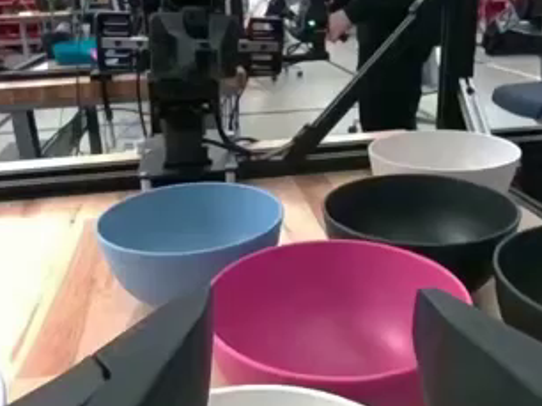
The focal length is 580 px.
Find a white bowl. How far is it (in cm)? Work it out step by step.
Position in the image: (463, 146)
Edge pixels: (369, 146), (518, 165)
Apparent span = √((518 − 369)² + (165 − 146)²) = 150 px
Real span ≈ 15.3 cm
Distance from the camera = focal length × real span / apparent span = 580 × 15.3 / 150 = 59.2 cm
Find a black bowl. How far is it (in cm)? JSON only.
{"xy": [438, 217], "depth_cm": 51.7}
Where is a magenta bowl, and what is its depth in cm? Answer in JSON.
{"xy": [312, 300], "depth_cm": 40.5}
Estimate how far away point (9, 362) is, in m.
0.409
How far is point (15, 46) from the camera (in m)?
5.046
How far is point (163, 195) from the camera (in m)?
0.533
